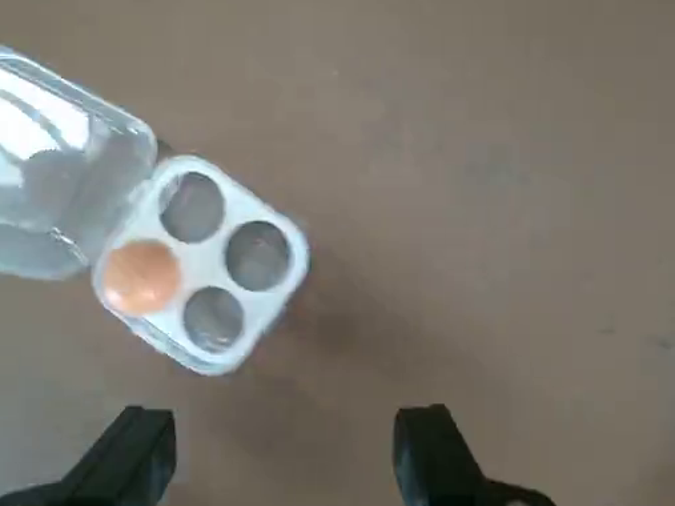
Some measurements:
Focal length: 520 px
Query: Give me the direct distance from the surface at <376, 127> to the surface at <517, 390>.
Result: Best guess: 18.4 centimetres.
Query: As seen in the photo, which lies farther from the camera: the surface at <27, 179> or the surface at <614, 235>?
Result: It would be the surface at <614, 235>.
Query: Length of the straight line joining the surface at <614, 235> and the surface at <27, 179>?
Result: Best guess: 33.2 centimetres.
